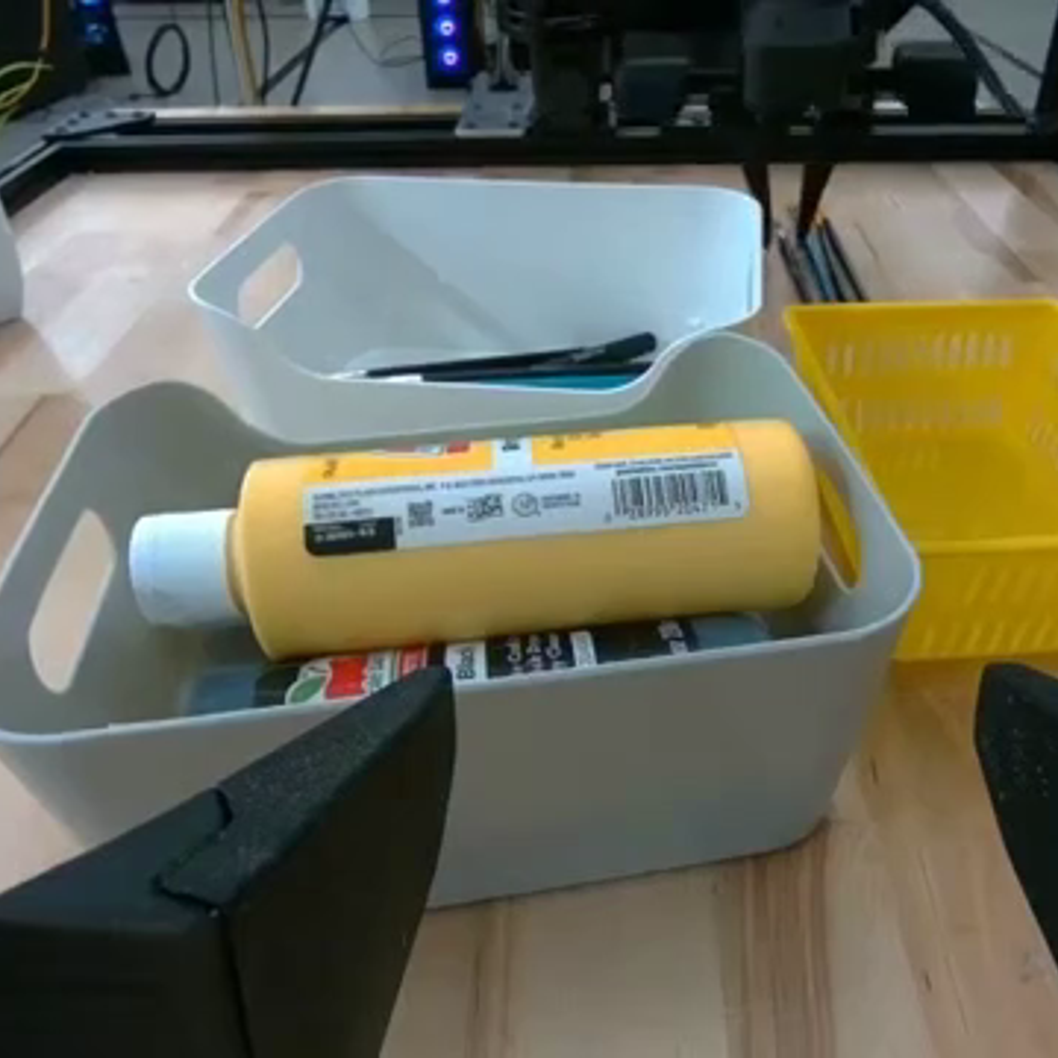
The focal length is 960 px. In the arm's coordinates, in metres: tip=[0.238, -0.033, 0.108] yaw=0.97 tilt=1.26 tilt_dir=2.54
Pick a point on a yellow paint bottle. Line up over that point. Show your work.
Yellow paint bottle: at (509, 530)
Where the gripper would land: below the image
Offset right in the image ≈ -0.040 m
Offset up in the image ≈ 0.099 m
Image right, in the arm's axes = (cos(yaw), sin(yaw)) = (cos(0.97), sin(0.97)) = (0.565, 0.825)
Image up, in the arm's axes = (-sin(yaw), cos(yaw)) = (-0.825, 0.565)
Move = offset right × image right + offset up × image up = -0.040 × (0.565, 0.825) + 0.099 × (-0.825, 0.565) = (-0.104, 0.023) m
New position = tip + move = (0.238, -0.033) + (-0.104, 0.023) = (0.134, -0.010) m
Distance to move = √((-0.104)² + 0.023²) = 0.107 m
Lined up before the move (within 0.02 m)? 0.107 ≥ 0.02, so no
